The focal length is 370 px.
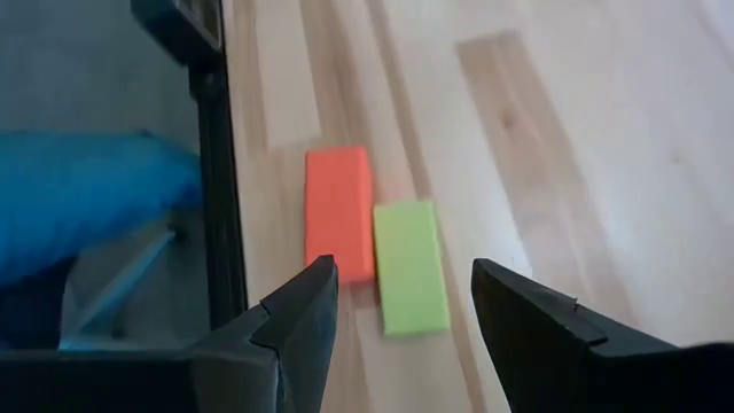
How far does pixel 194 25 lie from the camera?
0.684 feet

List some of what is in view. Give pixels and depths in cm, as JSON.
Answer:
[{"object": "orange block", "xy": [338, 212], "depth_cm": 16.7}]

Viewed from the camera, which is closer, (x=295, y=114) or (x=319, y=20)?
(x=295, y=114)

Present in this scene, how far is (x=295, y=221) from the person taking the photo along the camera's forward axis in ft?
0.66

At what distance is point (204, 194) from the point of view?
21.4cm

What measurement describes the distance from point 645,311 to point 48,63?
1597 mm

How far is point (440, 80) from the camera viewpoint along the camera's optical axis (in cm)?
21.4

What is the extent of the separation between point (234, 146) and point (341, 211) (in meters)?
0.10

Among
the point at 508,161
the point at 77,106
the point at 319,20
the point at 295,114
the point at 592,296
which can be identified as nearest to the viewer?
the point at 592,296

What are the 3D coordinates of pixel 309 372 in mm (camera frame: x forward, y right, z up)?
(76, -13, -34)

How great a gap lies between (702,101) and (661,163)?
4.1 centimetres

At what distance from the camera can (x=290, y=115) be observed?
22.3cm

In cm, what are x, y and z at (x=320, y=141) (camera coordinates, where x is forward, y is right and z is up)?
(21.4, -2.9, 3.8)

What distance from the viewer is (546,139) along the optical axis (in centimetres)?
19.3

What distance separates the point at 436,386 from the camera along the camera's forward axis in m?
0.17

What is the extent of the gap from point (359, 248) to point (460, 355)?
0.220ft

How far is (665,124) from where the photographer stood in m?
0.18
